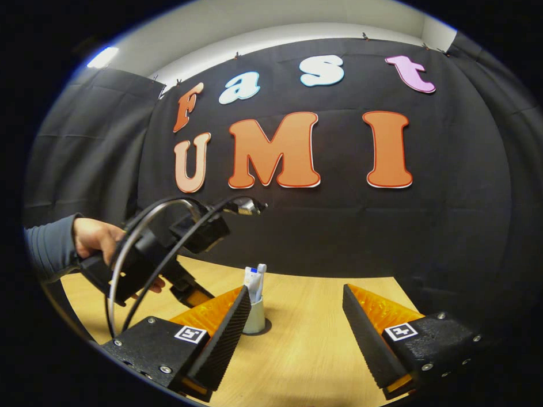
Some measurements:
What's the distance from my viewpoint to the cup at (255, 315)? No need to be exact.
28cm.
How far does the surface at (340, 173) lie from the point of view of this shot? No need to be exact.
53cm.
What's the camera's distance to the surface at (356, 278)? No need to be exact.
53cm.
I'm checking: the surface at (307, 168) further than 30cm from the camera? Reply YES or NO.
YES.
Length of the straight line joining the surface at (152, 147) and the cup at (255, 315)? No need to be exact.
121cm.
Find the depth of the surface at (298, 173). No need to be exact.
58cm.
